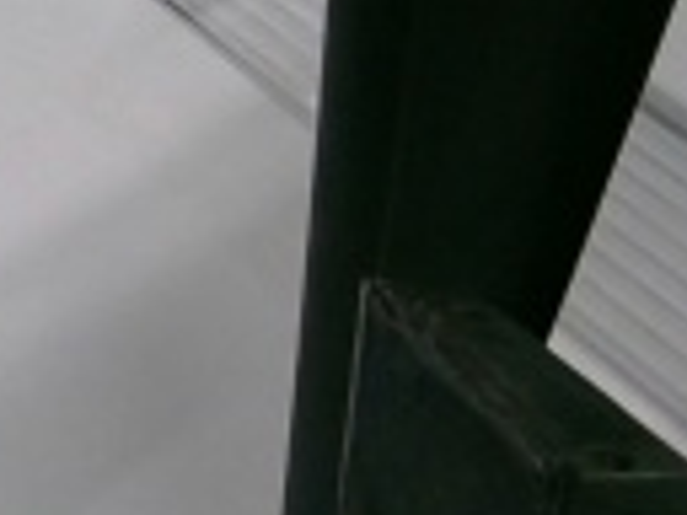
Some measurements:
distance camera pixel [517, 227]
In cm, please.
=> 18.8 cm
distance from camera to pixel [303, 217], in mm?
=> 335 mm
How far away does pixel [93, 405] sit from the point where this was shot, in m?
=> 0.284 m
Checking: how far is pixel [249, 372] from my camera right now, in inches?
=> 11.8 in
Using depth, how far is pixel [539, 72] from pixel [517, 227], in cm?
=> 2.5 cm
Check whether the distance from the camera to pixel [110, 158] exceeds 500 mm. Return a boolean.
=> false
